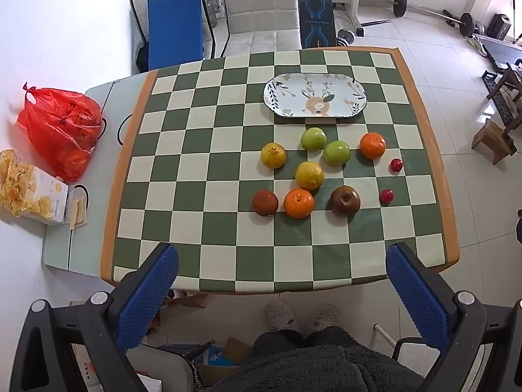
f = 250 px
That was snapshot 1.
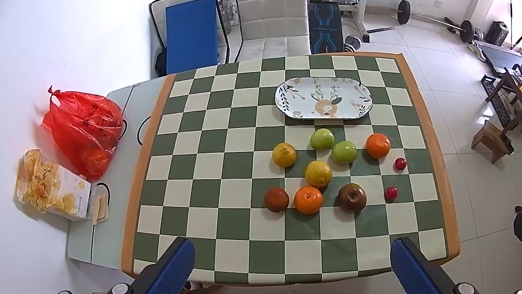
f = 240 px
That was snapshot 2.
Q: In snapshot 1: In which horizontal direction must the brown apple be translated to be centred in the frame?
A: left
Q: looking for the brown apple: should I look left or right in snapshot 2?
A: right
